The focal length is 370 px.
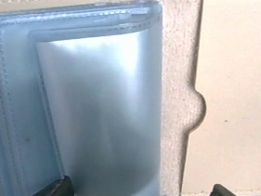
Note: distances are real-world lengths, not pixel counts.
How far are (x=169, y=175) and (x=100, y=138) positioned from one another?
0.060 m

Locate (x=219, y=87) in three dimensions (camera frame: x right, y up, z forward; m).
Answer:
(0.040, 0.004, 0.162)

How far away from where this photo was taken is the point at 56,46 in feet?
0.408

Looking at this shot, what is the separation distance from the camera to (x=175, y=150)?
17.6 centimetres

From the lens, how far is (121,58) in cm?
12.9

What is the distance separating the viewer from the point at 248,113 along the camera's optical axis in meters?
0.170

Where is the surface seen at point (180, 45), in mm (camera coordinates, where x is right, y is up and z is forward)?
(21, 22, 154)

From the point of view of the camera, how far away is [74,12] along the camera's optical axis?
0.135 m

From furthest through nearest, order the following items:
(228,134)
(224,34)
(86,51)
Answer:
(228,134) > (224,34) > (86,51)

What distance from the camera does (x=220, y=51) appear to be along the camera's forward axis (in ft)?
0.511

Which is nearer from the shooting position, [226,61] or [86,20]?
[86,20]

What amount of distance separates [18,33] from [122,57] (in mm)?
37

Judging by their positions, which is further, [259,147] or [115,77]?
[259,147]

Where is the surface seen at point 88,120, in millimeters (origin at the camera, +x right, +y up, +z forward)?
(-15, -8, 134)

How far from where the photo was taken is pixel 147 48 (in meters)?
0.134

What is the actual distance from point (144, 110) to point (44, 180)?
5.4 centimetres

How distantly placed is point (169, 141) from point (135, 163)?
0.103 ft

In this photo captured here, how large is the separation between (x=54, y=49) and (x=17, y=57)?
1.7 cm

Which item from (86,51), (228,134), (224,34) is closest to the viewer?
(86,51)

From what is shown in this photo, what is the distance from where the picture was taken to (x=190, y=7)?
0.149 metres

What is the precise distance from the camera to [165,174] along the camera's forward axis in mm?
182

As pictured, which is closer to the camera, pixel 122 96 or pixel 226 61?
pixel 122 96

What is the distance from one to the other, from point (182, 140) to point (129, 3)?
69 millimetres
